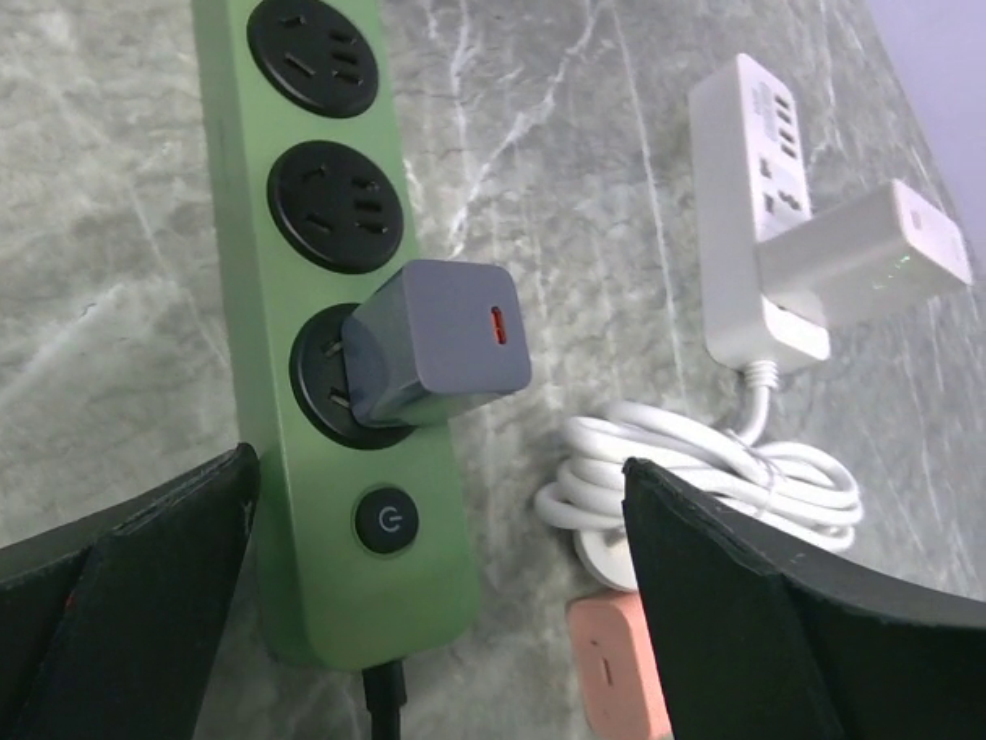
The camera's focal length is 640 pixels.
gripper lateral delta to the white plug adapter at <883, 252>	6.2 in to the right.
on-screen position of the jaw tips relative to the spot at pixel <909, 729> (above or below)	Above.
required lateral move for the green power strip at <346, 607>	Left.
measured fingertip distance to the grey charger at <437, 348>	1.4 in.
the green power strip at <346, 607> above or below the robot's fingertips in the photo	Below.
